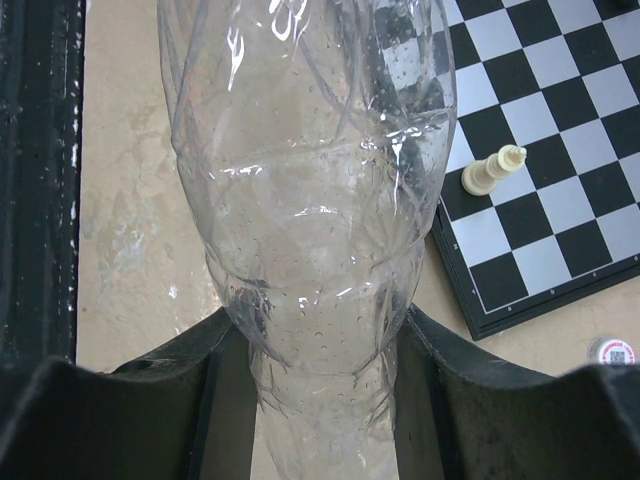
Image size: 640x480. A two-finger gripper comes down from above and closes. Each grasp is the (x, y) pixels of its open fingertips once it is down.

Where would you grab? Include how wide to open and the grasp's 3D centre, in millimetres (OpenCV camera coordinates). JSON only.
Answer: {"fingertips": [[471, 134], [519, 202]], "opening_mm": 55, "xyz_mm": [111, -51, 259]}

